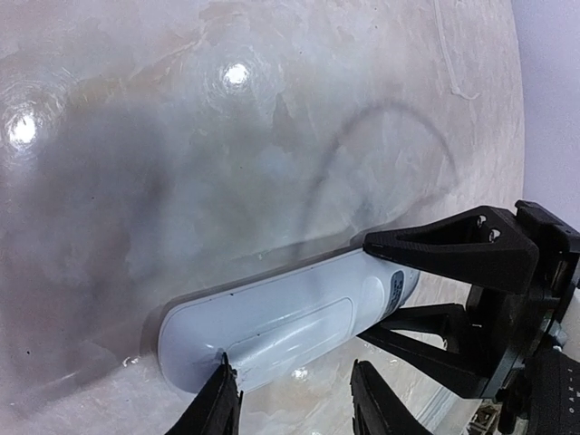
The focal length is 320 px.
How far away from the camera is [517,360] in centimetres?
11.6

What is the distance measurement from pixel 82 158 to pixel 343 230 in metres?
0.117

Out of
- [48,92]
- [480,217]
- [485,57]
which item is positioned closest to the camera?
[48,92]

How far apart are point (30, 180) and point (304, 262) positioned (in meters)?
0.111

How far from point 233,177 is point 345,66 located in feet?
0.251

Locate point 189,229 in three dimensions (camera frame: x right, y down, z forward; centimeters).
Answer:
(-3.4, 0.4, 10.3)

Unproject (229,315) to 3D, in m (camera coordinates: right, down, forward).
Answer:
(-0.020, 0.032, 0.100)

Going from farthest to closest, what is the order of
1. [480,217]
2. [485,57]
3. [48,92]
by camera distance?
[485,57], [480,217], [48,92]

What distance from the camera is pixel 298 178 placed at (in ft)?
0.425

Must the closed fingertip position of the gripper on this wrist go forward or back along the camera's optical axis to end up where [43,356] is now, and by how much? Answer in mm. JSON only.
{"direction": "back", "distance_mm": 20}

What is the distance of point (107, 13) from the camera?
0.070 metres

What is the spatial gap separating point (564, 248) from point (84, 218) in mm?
178

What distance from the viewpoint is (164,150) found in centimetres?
9.3

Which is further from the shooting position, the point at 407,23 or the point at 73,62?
the point at 407,23

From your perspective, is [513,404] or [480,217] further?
[480,217]

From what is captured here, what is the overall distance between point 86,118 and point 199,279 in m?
0.065

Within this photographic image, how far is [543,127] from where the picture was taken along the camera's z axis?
443mm

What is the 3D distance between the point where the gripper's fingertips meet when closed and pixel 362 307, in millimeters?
53

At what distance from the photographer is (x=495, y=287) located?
11.4cm

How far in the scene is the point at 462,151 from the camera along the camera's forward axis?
24.2cm

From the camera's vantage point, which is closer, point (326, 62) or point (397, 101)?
point (326, 62)

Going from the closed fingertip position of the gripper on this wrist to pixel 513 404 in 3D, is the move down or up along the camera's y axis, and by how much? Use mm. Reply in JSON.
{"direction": "down", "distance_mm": 18}

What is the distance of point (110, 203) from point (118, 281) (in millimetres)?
25

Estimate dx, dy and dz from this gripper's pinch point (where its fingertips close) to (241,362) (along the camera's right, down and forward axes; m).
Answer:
(-0.017, -0.004, 0.001)

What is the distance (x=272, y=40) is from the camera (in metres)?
0.109

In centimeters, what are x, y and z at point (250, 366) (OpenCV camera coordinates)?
(-1.3, 4.9, 9.7)

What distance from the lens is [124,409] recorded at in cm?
9.4
